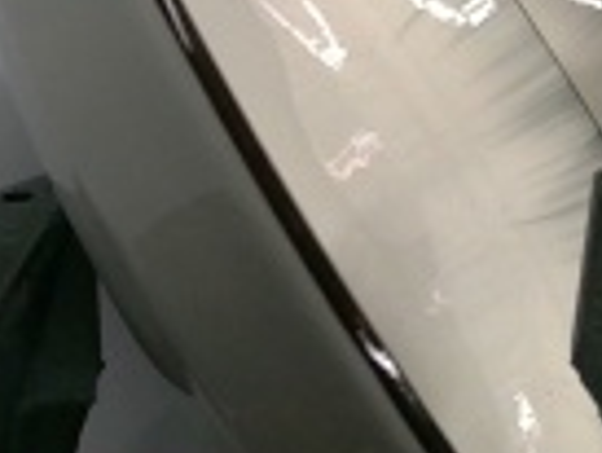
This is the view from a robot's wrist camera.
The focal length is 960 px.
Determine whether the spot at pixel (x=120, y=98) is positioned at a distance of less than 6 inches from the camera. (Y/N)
Y
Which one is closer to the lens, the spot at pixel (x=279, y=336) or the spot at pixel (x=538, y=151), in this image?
spot at pixel (x=279, y=336)
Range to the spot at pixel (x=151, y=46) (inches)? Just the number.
2.9
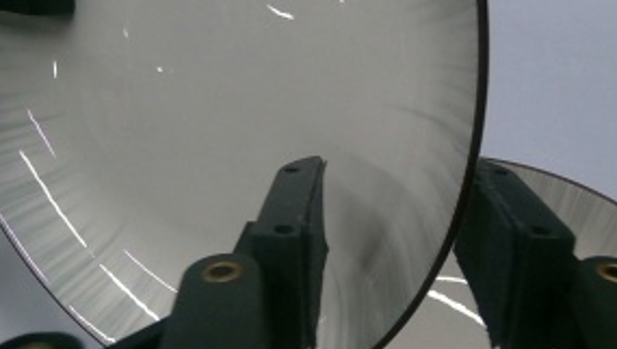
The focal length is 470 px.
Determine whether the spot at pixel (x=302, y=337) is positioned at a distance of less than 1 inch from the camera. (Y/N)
N
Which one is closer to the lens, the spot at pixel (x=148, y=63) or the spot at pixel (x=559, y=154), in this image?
spot at pixel (x=148, y=63)
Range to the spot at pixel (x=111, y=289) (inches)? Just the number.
6.6
